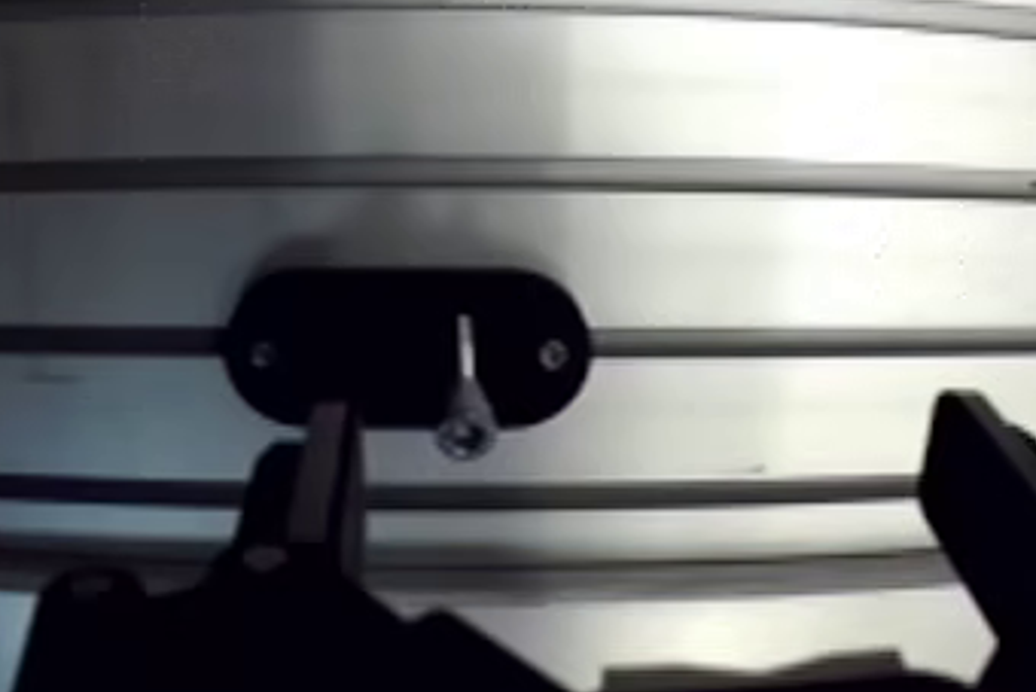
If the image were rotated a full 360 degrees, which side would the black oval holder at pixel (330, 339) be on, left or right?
Left.
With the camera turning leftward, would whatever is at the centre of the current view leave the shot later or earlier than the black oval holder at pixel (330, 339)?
Earlier.
